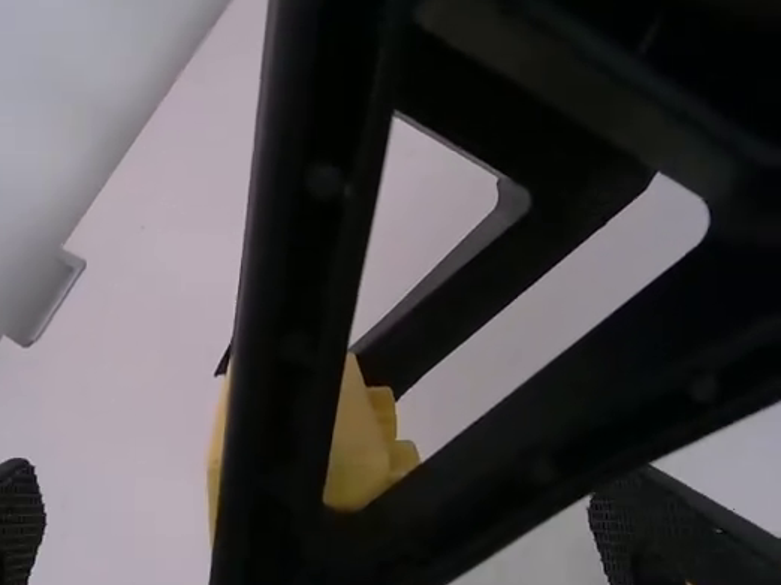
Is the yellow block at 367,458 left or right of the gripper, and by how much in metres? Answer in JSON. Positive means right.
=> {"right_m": 0.005}
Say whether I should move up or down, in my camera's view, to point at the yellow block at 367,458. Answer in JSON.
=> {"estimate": "up"}
